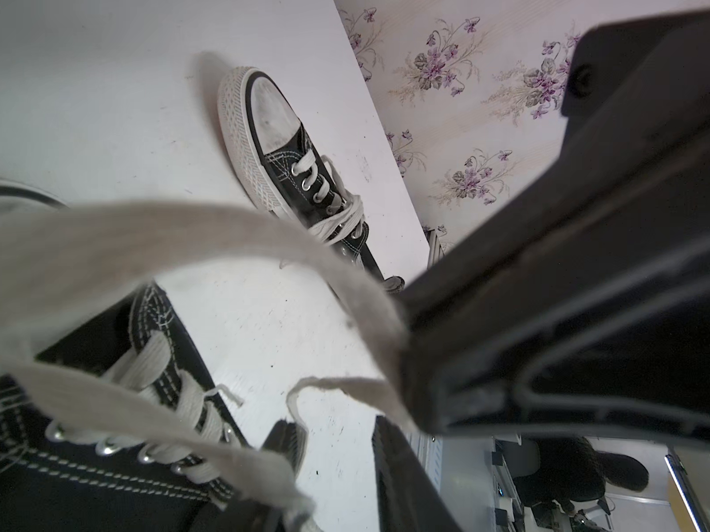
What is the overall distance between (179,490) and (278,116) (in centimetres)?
21.4

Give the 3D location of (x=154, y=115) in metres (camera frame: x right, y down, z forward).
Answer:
(-0.122, -0.085, 0.172)

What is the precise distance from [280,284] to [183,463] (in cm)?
13.7

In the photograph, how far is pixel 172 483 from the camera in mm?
122

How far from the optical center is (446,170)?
682mm

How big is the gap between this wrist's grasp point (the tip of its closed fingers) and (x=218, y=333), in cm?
11.9

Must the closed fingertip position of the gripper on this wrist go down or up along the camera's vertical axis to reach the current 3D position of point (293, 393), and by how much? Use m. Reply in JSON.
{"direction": "down", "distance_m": 0.039}

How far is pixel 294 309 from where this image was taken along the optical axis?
250 mm

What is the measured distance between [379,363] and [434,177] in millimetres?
690

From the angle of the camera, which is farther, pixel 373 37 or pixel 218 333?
pixel 373 37

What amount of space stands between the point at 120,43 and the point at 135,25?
0.02 meters

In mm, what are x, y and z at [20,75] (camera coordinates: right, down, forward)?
(-147, -79, 121)

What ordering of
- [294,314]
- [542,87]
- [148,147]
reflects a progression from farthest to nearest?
[542,87] → [294,314] → [148,147]

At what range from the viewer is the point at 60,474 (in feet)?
0.30

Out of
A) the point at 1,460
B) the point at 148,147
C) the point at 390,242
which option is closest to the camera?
the point at 1,460

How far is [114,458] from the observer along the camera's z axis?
4.13 inches

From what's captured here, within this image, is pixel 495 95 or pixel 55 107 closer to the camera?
pixel 55 107

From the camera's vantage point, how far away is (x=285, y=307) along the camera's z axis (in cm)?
24.1

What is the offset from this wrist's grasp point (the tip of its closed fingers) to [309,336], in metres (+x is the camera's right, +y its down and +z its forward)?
(-0.035, 0.008, 0.165)

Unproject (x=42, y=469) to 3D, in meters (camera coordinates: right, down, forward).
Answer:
(-0.098, 0.060, 0.088)

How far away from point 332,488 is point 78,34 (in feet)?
1.07

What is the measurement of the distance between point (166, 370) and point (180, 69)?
0.19 metres

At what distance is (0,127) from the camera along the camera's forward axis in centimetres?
11.3

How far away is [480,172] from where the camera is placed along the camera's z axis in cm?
66.8

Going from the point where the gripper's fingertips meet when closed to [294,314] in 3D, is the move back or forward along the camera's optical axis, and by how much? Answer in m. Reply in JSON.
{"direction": "forward", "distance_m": 0.153}

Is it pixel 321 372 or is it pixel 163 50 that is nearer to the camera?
pixel 163 50

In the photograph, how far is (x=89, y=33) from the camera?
0.488 ft
